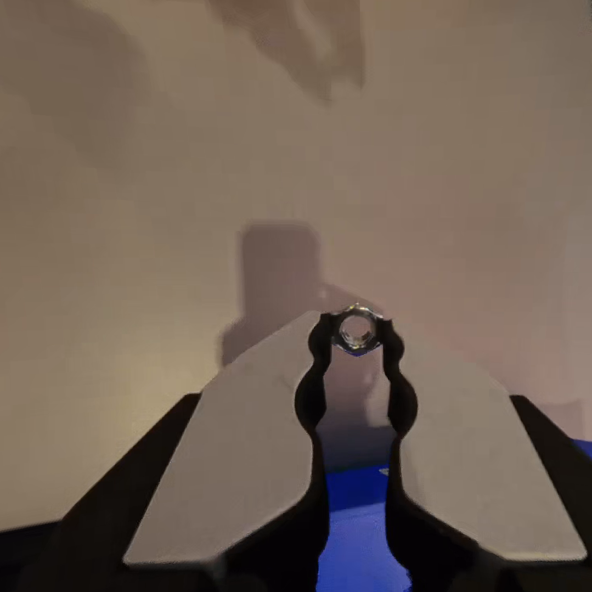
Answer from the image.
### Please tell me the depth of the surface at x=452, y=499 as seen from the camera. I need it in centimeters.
6.6 cm

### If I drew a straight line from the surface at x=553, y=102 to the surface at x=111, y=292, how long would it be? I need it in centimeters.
36.0 cm

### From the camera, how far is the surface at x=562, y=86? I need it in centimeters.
35.2 cm

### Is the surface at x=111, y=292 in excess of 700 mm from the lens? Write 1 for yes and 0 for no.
0

